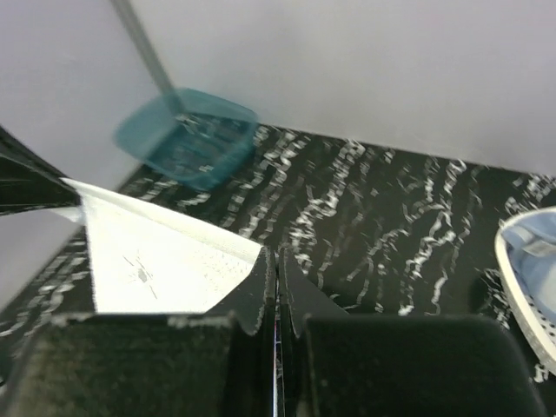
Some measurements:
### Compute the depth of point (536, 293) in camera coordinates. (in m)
0.477 m.

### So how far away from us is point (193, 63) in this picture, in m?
0.837 m.

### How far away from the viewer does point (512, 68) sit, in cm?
50.5 cm.

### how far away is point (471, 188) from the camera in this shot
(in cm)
62.7 cm.

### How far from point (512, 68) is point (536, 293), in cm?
33.3 cm.

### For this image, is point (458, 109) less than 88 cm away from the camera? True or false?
True.

